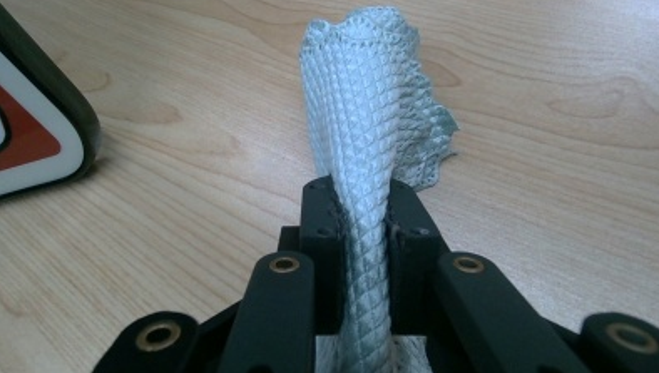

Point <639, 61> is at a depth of 116 millimetres.
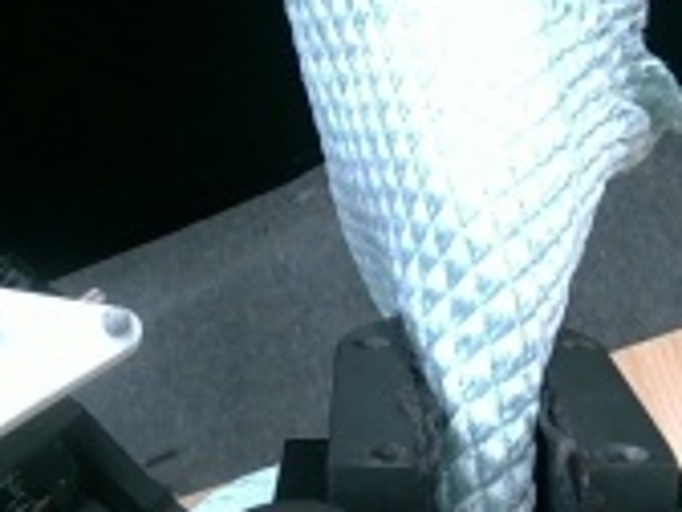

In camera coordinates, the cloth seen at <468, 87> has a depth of 87 millimetres.
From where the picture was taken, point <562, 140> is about 89 millimetres away.
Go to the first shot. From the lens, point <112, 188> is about 145 millimetres away.
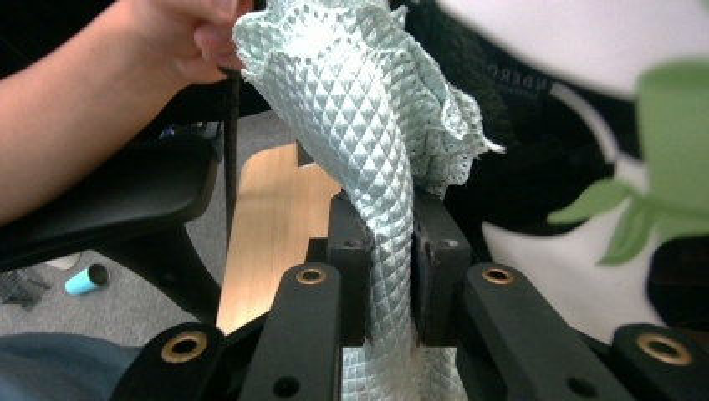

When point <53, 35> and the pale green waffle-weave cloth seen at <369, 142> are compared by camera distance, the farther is point <53, 35>.
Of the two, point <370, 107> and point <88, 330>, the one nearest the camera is point <370, 107>.
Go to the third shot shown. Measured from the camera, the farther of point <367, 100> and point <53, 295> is point <53, 295>.
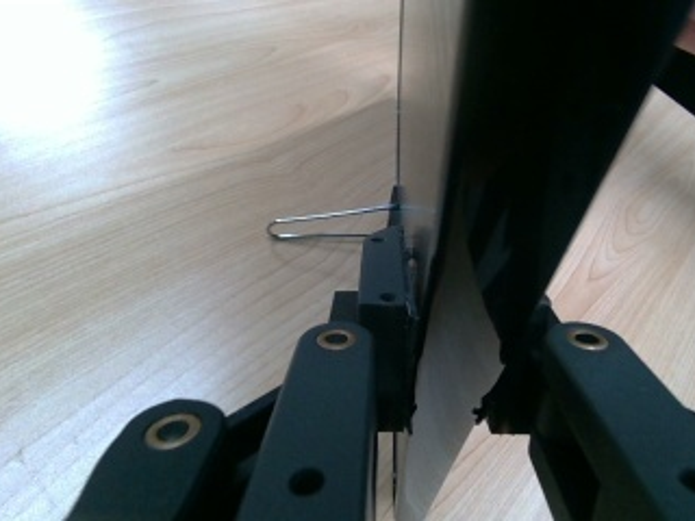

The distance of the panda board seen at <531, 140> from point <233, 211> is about 238 millimetres.
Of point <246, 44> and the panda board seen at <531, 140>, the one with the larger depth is point <246, 44>.
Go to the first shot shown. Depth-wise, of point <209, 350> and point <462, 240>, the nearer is point <209, 350>.
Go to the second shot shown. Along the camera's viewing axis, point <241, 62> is 1181 millimetres out.
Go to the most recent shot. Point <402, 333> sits 83 millimetres from the camera.
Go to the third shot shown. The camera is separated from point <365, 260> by 76 millimetres.
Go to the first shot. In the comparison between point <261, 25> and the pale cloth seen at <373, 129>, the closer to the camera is the pale cloth seen at <373, 129>.
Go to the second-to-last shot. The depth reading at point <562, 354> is 51 millimetres.
